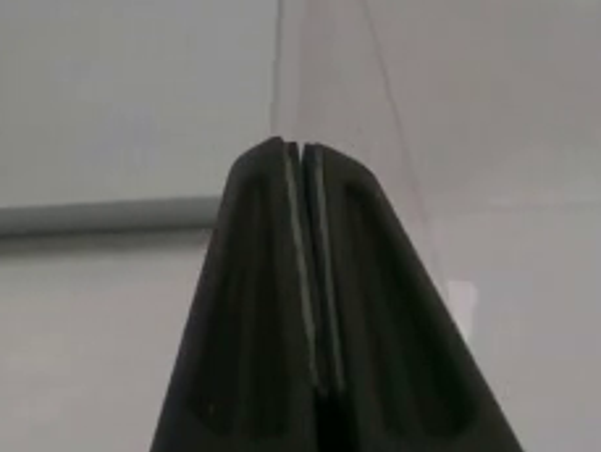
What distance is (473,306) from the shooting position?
2.760 ft

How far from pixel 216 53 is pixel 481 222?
0.390 m

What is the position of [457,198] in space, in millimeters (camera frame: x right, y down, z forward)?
(164, -30, 921)

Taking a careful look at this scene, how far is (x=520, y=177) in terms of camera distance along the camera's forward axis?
0.945 meters

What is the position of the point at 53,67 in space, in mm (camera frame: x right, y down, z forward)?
(-185, -119, 623)

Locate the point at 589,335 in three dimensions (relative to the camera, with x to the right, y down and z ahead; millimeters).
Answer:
(270, 102, 832)

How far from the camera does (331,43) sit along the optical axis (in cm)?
106.6

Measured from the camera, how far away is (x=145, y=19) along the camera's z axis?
1.970 feet

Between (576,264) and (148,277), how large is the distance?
16.81 inches

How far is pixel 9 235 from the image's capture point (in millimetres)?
854

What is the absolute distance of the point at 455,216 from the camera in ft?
2.969

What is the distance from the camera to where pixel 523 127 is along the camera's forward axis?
993 mm

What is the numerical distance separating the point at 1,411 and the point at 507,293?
1.600 feet

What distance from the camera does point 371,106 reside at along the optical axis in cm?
100.1

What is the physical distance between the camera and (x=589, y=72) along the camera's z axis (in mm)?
1056
